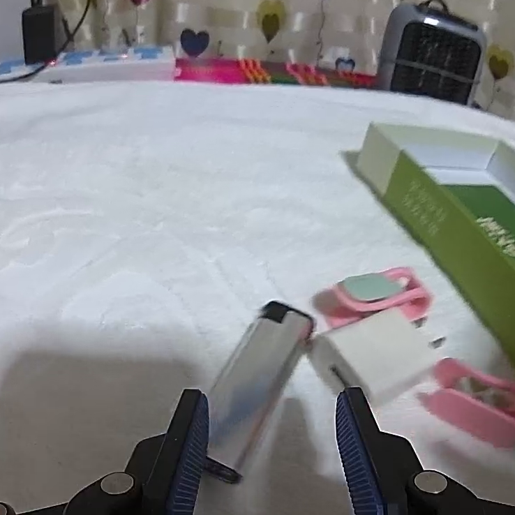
Question: In this frame rotated by 180 degrees, is the silver lighter at (x=248, y=387) to the left or right of the pink clip at (x=504, y=425)?
[a] left
[b] right
Answer: [b]

Question: If the white charger at (x=380, y=352) were shoved straight toward the pink clip at (x=504, y=425), which way would it slide in the camera's view, right or left?
[a] right
[b] left
Answer: [a]

Question: Turning the image 90 degrees clockwise, in which half would the small heater at (x=430, y=53) land, bottom or top?
[a] bottom
[b] top
Answer: [a]

Question: If a robot that mixes up left and right were told to grab the one on the left in this view, which of the silver lighter at (x=248, y=387) or the white charger at (x=380, y=352) would it grab?
[a] the white charger
[b] the silver lighter
Answer: [a]

Question: If the items were listed from top to bottom as they appear in the image, would the silver lighter at (x=248, y=387) come after the small heater at (x=430, y=53)?
[a] no
[b] yes
Answer: [b]

Question: If the camera focused exactly on the pink clip at (x=504, y=425), would the small heater at (x=430, y=53) be blurred because it lies behind the focus or in front of the focus?
[a] behind the focus
[b] in front of the focus
Answer: [a]

